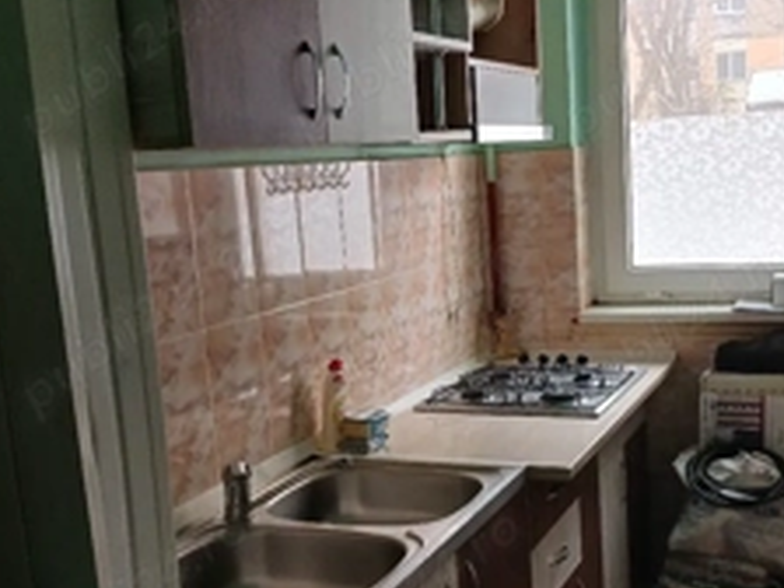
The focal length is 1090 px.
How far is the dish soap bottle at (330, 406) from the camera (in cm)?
250.6
